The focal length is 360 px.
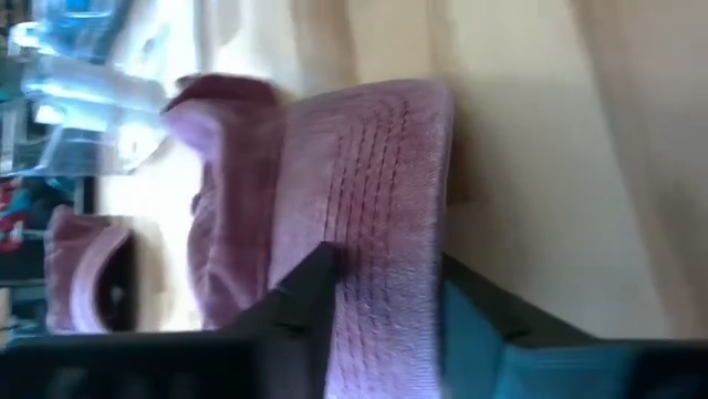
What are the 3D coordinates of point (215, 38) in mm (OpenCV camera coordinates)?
(-113, -131, 284)

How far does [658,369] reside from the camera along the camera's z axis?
36 mm

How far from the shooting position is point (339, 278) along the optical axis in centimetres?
10.5

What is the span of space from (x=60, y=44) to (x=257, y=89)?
0.519 m

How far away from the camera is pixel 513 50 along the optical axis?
4.85 inches

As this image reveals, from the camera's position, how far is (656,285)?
9.4 centimetres

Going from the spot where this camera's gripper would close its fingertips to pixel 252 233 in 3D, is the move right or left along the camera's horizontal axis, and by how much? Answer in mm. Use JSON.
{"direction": "left", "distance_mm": 49}

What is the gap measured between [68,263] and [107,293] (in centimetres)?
7.0

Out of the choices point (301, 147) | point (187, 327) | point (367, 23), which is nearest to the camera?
point (301, 147)

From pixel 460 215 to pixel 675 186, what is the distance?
6.1cm

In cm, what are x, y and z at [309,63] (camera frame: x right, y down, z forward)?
(-2.7, -7.8, 20.1)

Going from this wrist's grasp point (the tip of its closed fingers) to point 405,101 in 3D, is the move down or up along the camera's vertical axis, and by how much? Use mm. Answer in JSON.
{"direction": "up", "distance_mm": 51}

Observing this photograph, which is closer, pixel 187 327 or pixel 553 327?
pixel 553 327

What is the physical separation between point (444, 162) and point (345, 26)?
11.9cm

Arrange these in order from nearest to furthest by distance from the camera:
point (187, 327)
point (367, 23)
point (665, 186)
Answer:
1. point (665, 186)
2. point (367, 23)
3. point (187, 327)

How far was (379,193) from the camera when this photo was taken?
0.103 meters

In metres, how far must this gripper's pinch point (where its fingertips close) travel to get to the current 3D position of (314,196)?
0.033

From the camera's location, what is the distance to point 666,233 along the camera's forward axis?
0.093m

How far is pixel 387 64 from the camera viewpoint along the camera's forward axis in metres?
0.161

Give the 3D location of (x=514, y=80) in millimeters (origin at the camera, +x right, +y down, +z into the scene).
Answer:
(54, -42, 123)

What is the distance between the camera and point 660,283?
93 millimetres

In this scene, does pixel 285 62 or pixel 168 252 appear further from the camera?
pixel 168 252

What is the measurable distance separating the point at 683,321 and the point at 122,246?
0.459m

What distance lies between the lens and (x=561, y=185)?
0.111m

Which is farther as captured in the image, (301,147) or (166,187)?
(166,187)

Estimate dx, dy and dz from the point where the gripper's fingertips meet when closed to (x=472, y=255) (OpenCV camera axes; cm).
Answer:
(3.2, 0.0, 1.9)

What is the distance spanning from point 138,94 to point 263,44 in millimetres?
171
